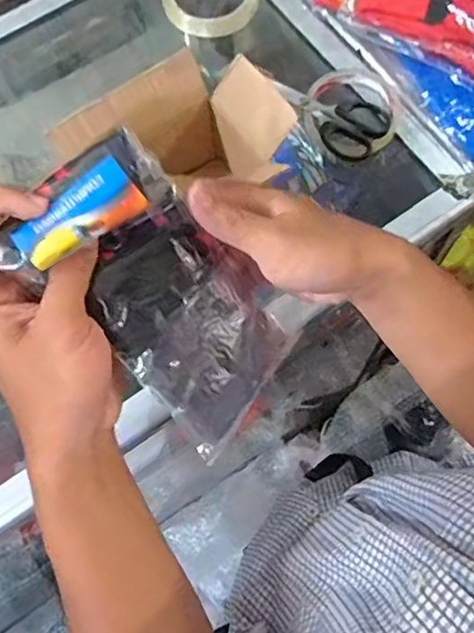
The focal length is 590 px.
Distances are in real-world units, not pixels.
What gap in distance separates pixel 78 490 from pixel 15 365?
0.077 metres

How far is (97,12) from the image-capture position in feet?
5.959

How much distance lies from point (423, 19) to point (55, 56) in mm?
1529

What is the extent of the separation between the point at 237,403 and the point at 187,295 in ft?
0.248

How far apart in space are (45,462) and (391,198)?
0.434m

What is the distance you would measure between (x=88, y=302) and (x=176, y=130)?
0.226 m

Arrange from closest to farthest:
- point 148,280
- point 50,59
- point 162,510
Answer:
point 148,280 < point 162,510 < point 50,59

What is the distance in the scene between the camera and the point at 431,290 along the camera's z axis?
373 mm

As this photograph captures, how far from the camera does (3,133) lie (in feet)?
6.372

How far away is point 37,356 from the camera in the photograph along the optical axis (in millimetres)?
307

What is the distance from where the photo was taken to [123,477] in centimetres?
36.0

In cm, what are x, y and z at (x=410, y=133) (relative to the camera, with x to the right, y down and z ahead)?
(16.5, -17.2, 56.4)

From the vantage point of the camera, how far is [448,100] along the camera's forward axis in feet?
1.919

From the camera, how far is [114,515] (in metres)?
0.347

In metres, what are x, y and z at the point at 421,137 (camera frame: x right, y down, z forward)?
(0.176, -0.169, 0.566)

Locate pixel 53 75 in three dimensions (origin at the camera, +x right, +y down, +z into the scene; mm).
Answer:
(-560, -734, 1882)

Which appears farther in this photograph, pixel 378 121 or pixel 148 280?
pixel 378 121

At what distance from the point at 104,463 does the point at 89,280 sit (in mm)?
105

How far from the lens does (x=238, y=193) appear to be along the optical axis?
0.356 m

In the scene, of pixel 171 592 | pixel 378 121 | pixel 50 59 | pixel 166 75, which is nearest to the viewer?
pixel 171 592

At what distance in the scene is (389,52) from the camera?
0.598 m

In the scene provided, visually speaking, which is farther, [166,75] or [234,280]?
[166,75]

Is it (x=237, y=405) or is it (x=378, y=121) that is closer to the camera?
(x=237, y=405)
